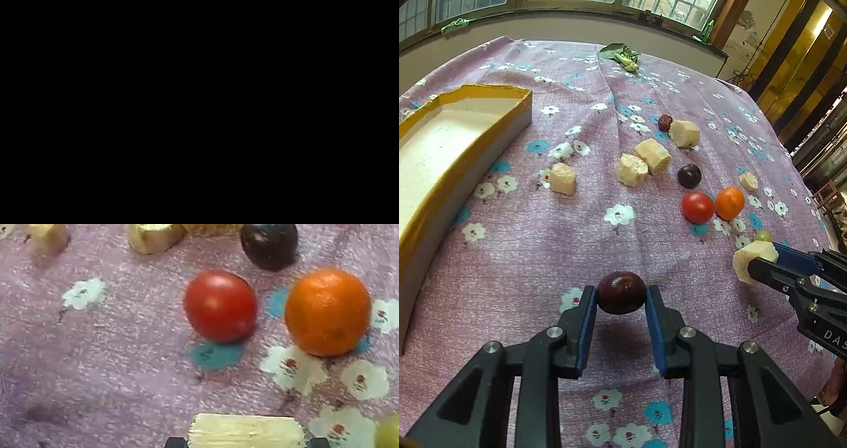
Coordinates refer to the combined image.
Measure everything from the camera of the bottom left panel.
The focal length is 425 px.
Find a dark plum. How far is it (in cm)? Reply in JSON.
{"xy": [268, 241], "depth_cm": 19.4}
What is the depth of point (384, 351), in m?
0.177
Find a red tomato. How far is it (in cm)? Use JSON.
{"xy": [220, 305], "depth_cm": 17.2}
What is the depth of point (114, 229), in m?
0.232
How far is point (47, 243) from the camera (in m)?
0.224
